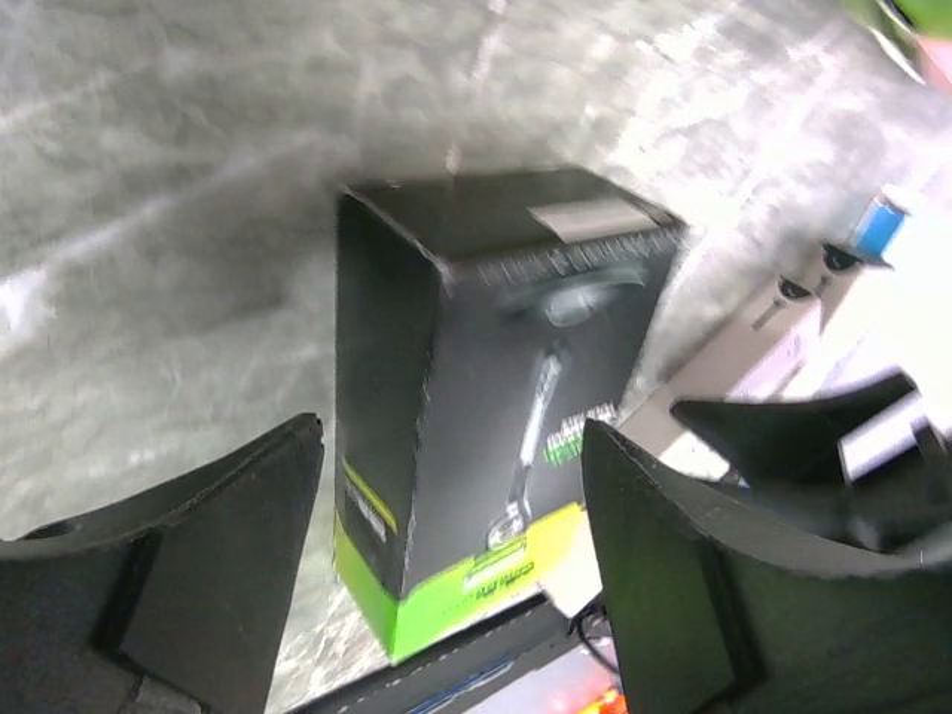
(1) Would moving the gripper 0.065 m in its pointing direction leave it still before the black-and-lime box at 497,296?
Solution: no
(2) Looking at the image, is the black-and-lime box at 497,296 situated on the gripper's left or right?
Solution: right
